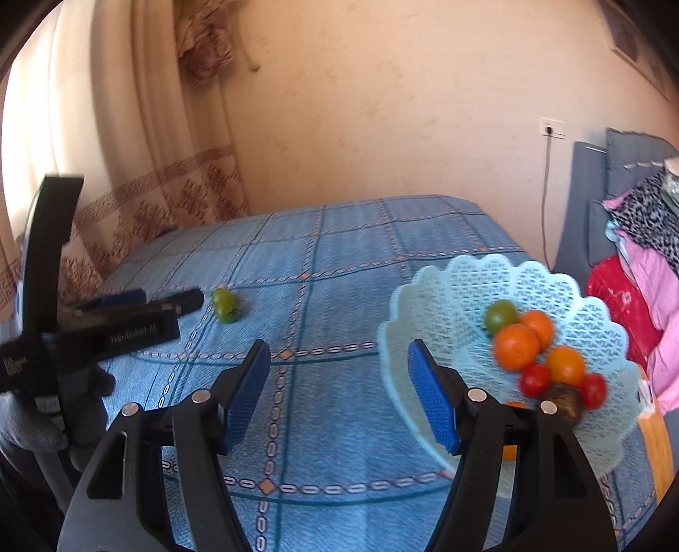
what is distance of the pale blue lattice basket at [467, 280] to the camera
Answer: 8.7 in from the camera.
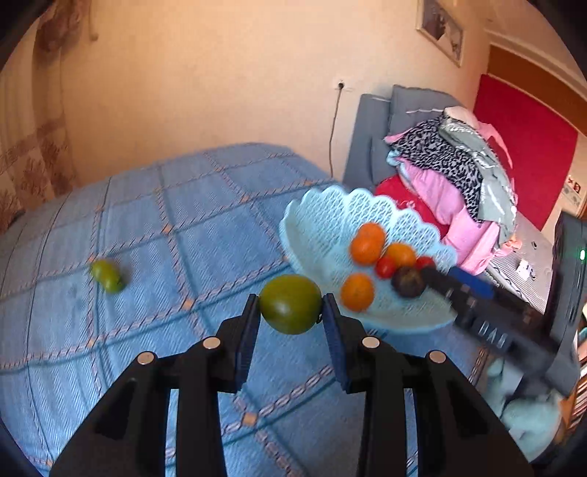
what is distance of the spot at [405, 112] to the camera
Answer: 46.2 in from the camera.
